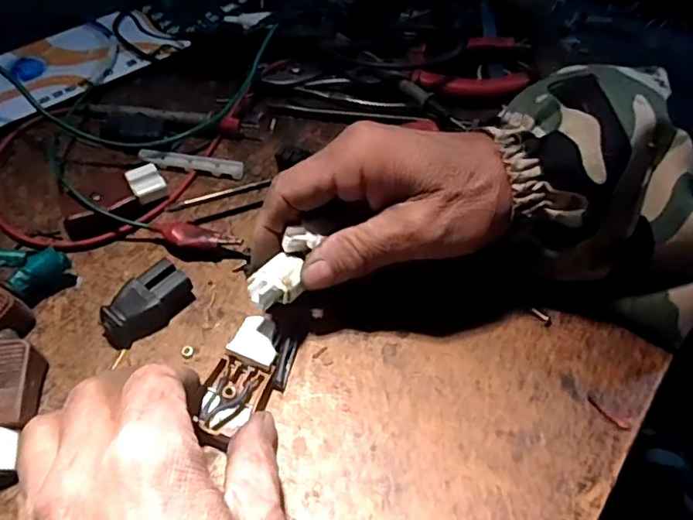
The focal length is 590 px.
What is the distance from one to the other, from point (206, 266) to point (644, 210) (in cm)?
22.5

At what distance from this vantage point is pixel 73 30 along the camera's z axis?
17.98 inches

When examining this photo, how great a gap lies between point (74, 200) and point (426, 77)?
0.237 m

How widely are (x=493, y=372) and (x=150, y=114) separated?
0.884 feet

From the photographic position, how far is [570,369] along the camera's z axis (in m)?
0.294

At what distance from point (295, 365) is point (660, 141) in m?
0.198

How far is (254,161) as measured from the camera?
380 mm

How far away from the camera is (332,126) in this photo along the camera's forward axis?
398 mm

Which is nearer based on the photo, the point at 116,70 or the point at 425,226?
the point at 425,226

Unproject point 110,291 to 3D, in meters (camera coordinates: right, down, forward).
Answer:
(-0.129, 0.017, 0.325)

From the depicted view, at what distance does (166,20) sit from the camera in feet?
1.512

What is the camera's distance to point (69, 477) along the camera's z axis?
19.2 centimetres

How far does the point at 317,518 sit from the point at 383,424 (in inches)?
2.02

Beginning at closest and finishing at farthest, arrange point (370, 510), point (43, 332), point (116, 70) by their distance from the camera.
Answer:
point (370, 510) → point (43, 332) → point (116, 70)

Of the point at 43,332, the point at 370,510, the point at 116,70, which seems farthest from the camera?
the point at 116,70

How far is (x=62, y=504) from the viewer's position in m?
0.187

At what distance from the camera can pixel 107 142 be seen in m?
0.371

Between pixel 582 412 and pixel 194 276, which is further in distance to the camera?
pixel 194 276

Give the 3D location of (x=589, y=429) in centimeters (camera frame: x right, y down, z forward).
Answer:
(11.4, 7.9, 27.7)

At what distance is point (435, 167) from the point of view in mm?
267

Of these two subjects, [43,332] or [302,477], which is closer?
[302,477]

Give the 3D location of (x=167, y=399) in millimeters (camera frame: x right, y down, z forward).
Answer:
(-64, 50, 214)

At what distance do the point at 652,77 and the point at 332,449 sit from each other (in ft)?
0.745
